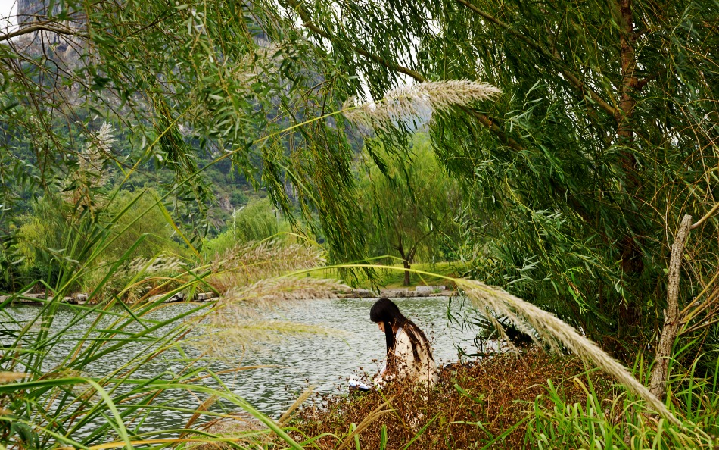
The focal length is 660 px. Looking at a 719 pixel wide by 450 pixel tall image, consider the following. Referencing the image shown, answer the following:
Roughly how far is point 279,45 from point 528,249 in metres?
2.10

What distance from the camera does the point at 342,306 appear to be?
77.3 feet

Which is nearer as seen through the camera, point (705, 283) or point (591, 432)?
point (591, 432)

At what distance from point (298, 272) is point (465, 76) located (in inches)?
136

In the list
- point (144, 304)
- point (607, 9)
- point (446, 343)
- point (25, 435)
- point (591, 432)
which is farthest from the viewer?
point (446, 343)

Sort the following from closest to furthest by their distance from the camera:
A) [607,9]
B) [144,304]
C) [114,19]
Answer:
1. [144,304]
2. [114,19]
3. [607,9]

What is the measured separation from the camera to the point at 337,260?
469cm

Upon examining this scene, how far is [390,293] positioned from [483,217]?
23.3 meters

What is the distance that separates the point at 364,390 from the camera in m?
5.36

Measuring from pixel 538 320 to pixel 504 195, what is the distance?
3081 mm

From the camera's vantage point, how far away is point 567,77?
438 centimetres

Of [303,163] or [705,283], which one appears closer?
[705,283]

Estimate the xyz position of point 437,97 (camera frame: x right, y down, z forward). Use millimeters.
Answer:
(263, -432, 2240)

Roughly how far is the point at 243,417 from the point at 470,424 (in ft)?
5.18

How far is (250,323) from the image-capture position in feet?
5.66

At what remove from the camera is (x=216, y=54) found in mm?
2551

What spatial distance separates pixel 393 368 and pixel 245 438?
6.20ft

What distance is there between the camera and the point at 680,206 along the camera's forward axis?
4.01 meters

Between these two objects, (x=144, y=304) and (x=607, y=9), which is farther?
(x=607, y=9)

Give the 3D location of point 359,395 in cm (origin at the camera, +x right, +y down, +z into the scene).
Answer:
(0, 111, 431)

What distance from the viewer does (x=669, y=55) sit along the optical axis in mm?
4004

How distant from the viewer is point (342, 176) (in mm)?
4824

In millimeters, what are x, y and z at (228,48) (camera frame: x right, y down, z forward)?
(-563, -758, 2840)
